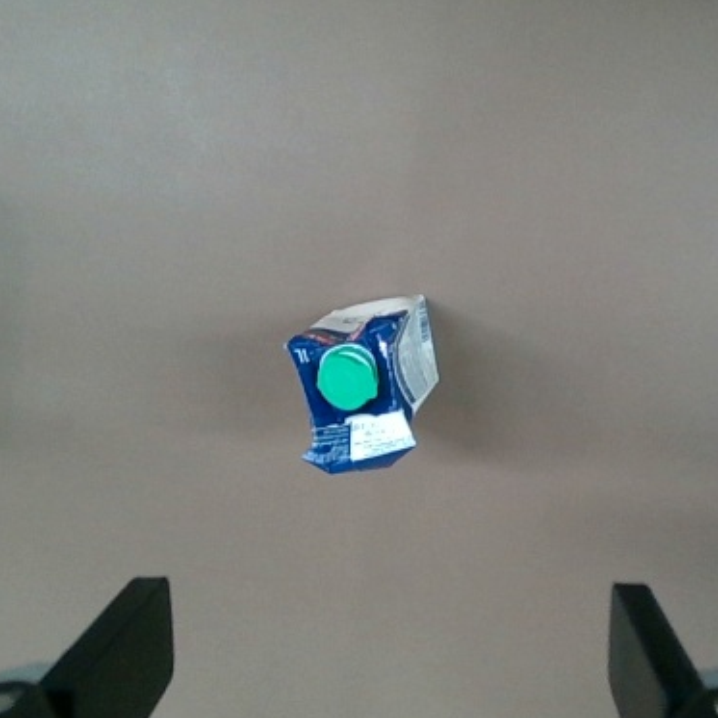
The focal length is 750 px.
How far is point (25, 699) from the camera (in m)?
0.108
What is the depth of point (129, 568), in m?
0.621
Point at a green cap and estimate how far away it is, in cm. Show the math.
Position in the image: (347, 380)
Edge pixels: (347, 343), (347, 409)
Size in pixels = 409 − 343 = 66 px
True size ≈ 3.6 cm
Distance = focal length × true size / size in pixels = 750 × 3.6 / 66 = 40.9 cm
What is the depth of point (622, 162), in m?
0.560
